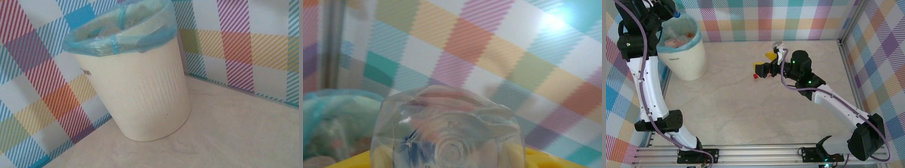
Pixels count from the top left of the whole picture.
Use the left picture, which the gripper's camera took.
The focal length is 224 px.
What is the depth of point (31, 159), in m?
0.696
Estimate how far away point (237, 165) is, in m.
0.451
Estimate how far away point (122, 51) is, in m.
0.427
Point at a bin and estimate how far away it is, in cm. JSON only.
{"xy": [140, 92], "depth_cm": 49.2}
